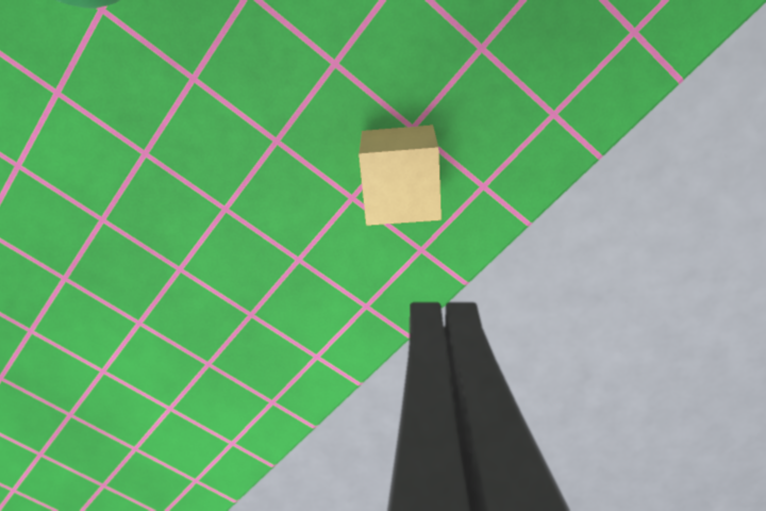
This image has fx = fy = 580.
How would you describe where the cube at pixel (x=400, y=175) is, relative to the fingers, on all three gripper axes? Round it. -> left 1cm, up 1cm and forward 8cm
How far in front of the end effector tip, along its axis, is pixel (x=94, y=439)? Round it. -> 11cm
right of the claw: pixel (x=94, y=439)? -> no
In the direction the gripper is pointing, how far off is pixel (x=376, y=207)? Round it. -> 8cm
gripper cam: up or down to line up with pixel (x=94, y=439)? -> down
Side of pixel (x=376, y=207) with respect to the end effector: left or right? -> left
